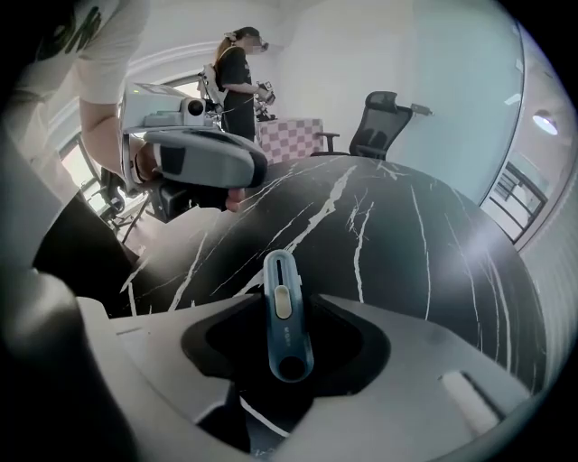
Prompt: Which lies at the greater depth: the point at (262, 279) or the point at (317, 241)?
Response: point at (317, 241)

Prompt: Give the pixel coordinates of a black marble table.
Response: (406, 234)

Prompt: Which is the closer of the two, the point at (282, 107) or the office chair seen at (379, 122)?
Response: office chair seen at (379, 122)

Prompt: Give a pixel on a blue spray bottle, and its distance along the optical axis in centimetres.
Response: blue spray bottle not visible

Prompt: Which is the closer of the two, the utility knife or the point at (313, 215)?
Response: utility knife

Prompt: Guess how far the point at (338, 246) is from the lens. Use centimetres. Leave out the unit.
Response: 14.8

